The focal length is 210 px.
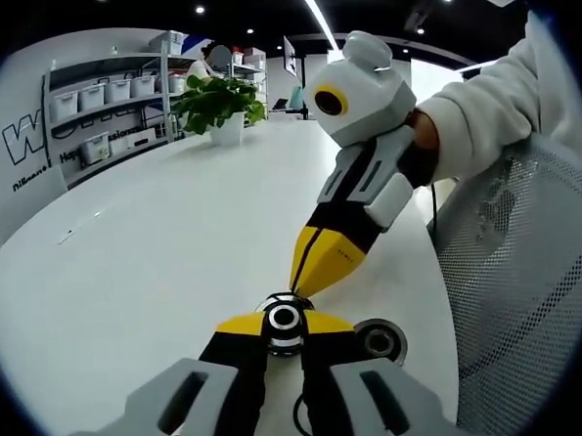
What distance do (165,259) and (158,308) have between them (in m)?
0.07

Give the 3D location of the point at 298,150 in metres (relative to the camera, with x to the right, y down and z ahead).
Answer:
(0.024, -0.209, 0.612)

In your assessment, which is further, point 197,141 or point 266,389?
point 197,141

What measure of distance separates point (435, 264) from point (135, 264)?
335 mm

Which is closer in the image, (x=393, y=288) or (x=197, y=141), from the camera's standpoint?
(x=393, y=288)

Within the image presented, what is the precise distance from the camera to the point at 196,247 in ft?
0.71

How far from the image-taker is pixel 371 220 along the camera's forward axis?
0.12m

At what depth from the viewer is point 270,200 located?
0.31 m

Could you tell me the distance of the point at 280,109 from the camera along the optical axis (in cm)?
187.1

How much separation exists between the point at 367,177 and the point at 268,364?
0.14 metres

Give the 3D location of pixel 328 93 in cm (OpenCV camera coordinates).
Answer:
(2.6, -8.8, 12.6)

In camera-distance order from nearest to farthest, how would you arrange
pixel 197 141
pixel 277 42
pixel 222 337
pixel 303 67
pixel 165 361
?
1. pixel 222 337
2. pixel 165 361
3. pixel 197 141
4. pixel 303 67
5. pixel 277 42

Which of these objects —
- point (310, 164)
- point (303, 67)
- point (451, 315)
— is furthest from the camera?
point (303, 67)

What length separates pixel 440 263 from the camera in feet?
0.71

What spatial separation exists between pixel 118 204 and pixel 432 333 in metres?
0.54

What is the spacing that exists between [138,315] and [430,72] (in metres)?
6.39

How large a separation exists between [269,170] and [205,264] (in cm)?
29.2

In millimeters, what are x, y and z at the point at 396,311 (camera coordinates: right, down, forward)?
(85, 75, 139)

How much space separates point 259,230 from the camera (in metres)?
0.24

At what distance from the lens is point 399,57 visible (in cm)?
362.8

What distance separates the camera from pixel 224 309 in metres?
0.15

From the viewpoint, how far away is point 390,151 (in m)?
0.12
